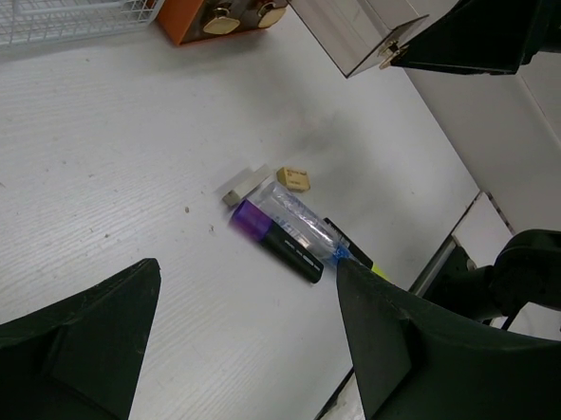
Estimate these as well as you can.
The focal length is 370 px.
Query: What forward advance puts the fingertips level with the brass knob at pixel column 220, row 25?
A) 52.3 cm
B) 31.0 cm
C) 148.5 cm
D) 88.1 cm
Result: B
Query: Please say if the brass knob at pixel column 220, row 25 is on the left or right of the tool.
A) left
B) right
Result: A
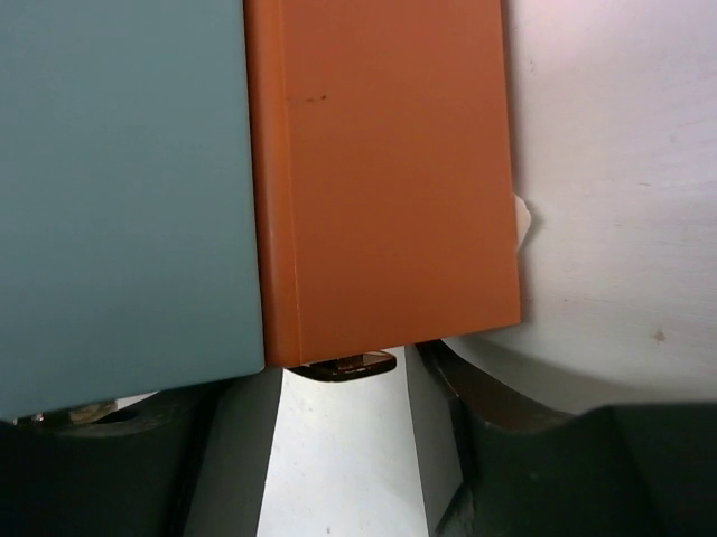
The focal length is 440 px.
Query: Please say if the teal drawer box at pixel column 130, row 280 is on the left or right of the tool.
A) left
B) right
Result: A
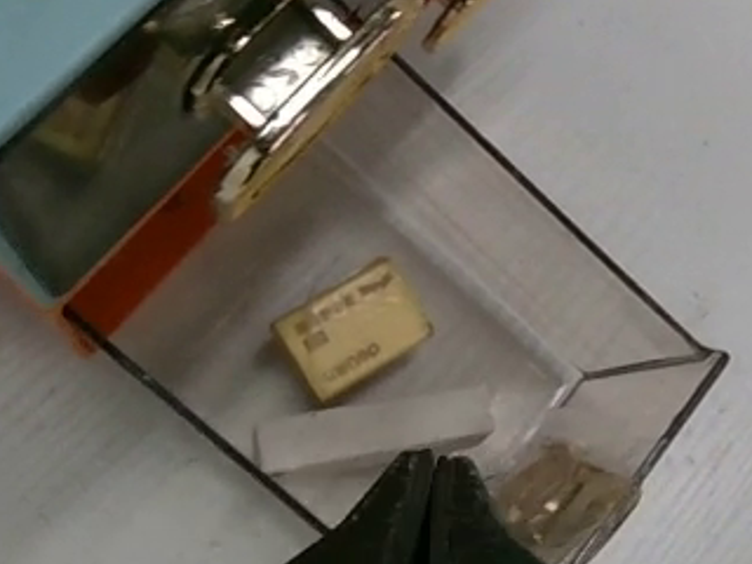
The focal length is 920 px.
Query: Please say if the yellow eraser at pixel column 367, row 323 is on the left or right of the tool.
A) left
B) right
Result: A
